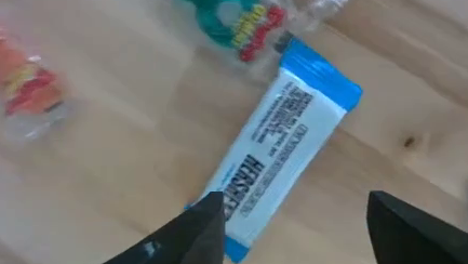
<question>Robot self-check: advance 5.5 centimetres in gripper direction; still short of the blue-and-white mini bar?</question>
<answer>no</answer>
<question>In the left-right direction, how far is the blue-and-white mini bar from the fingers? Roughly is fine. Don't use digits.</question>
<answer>left one centimetre</answer>
